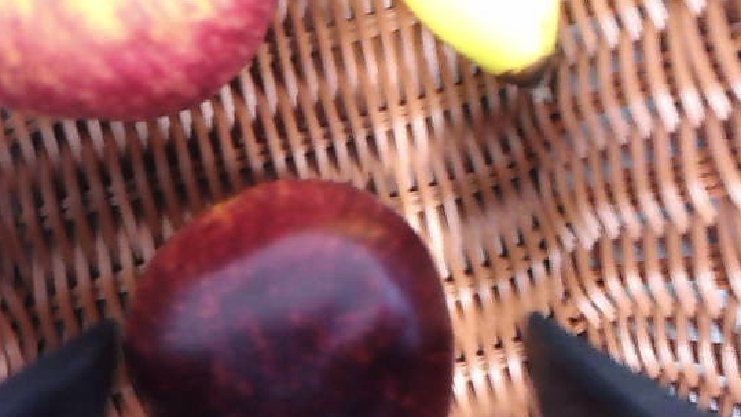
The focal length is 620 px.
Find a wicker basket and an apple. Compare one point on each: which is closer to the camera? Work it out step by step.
Wicker basket: pixel (590, 201), depth: about 15.2 cm
Apple: pixel (290, 353), depth: about 9.9 cm
Depths: 9.9 < 15.2
Answer: apple
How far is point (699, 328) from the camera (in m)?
0.137
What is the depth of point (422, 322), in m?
0.106
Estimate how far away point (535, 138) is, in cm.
15.9
